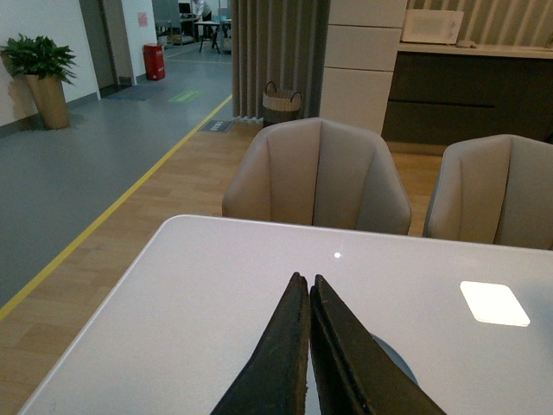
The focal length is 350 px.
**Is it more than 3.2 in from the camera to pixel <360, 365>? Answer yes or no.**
no

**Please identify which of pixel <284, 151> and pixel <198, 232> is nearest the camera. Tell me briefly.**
Pixel <198, 232> is the nearer one.

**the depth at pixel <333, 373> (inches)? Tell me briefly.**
Close to 2.8 in.

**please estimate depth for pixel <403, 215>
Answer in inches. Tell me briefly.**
Roughly 32.1 in from the viewpoint.

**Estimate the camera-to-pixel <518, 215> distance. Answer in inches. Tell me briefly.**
Estimated at 34.3 in.

